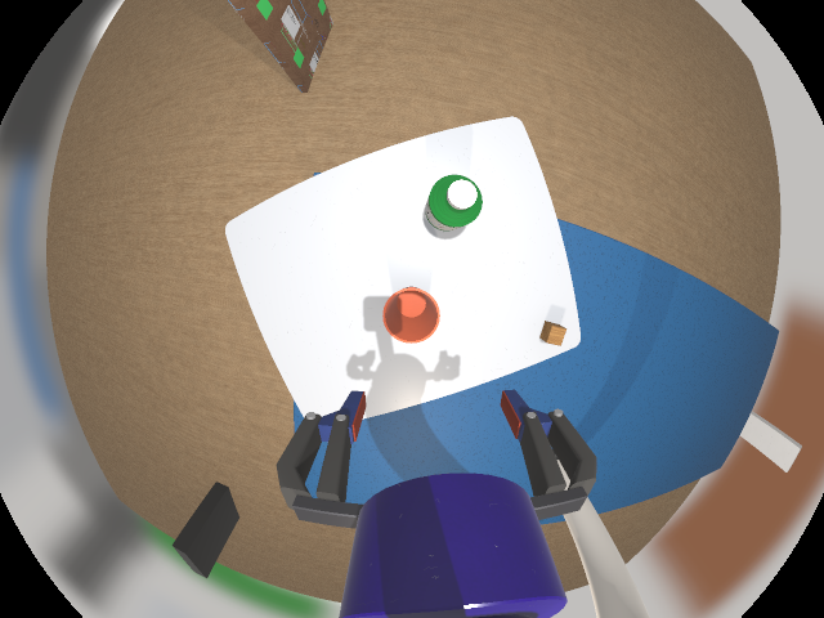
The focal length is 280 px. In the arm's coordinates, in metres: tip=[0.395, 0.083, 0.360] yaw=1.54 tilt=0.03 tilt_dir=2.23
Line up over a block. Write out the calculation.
Block: at (552, 334)
Spot straight below the gripper: (419, 301)
Offset right in the picture: about 0.214 m
Offset up in the picture: about -0.047 m
Picture right, in the arm's axes = (cos(yaw), sin(yaw)) = (cos(1.54), sin(1.54)) = (0.031, 1.000)
Picture up, in the arm's axes = (-sin(yaw), cos(yaw)) = (-1.000, 0.031)
Move = offset right * picture right + offset up * picture up = 0.214 * (0.031, 1.000) + (-0.047) * (-1.000, 0.031) = (0.054, 0.213) m
Goal = tip + move = (0.395, 0.083) + (0.054, 0.213) = (0.449, 0.296) m
Distance to move = sqrt(0.054^2 + 0.213^2) = 0.220 m
Lined up to begin with (within 0.02 m)? 0.220 >= 0.02, so no
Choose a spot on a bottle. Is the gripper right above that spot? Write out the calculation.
Bottle: at (457, 198)
Spot straight below the gripper: (419, 301)
Offset right in the picture: about 0.034 m
Offset up in the picture: about 0.132 m
Picture right, in the arm's axes = (cos(yaw), sin(yaw)) = (cos(1.54), sin(1.54)) = (0.031, 1.000)
Picture up, in the arm's axes = (-sin(yaw), cos(yaw)) = (-1.000, 0.031)
Move = offset right * picture right + offset up * picture up = 0.034 * (0.031, 1.000) + 0.132 * (-1.000, 0.031) = (-0.131, 0.038) m
Goal = tip + move = (0.395, 0.083) + (-0.131, 0.038) = (0.264, 0.121) m
Distance to move = sqrt((-0.131)^2 + 0.038^2) = 0.136 m
Lined up (within 0.02 m)? 0.136 >= 0.02, so no
